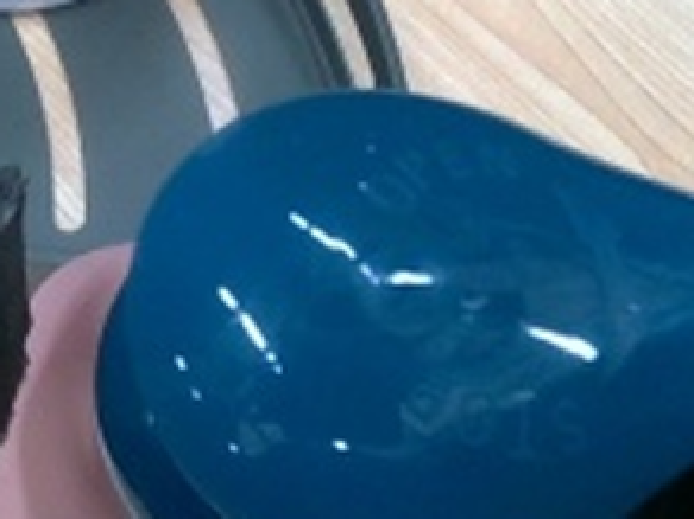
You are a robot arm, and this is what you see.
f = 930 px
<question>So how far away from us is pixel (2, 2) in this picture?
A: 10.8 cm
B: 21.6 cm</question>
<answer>B</answer>
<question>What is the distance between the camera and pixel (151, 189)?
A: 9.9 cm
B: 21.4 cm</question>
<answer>B</answer>
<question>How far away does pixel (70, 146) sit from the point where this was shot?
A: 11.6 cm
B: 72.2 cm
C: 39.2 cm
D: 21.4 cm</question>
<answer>D</answer>
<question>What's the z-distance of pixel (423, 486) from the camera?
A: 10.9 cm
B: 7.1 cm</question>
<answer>B</answer>
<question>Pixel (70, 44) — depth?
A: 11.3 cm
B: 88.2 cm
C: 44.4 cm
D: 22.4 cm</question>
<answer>D</answer>
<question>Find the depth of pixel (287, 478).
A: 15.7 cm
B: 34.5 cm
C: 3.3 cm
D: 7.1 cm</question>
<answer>D</answer>
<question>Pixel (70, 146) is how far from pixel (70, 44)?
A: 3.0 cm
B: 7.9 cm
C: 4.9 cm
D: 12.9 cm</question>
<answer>A</answer>
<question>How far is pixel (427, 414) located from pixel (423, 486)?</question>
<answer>0.6 cm</answer>
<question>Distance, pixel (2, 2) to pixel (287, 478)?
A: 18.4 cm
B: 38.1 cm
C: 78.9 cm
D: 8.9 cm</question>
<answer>A</answer>
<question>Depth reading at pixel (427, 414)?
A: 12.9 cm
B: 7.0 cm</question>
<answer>B</answer>
